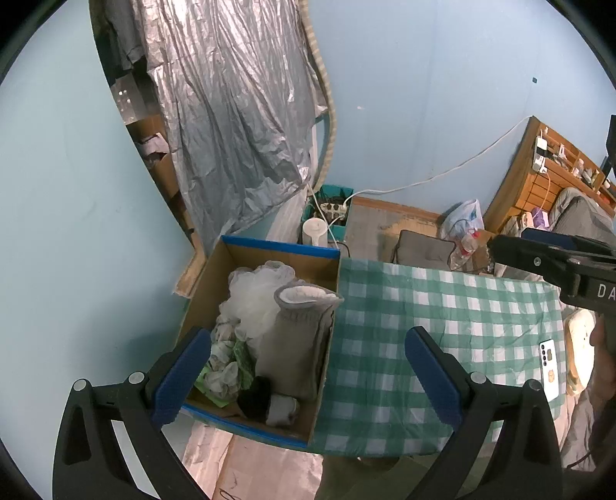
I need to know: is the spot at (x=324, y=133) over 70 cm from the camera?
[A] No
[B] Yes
B
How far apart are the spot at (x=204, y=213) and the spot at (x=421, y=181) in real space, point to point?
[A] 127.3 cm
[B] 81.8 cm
A
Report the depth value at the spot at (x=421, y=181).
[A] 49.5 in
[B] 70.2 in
A
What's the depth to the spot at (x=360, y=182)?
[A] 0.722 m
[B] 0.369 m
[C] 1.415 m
C
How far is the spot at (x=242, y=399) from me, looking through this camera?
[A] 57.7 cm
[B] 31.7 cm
B
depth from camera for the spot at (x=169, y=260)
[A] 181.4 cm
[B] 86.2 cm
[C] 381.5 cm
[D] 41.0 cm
D
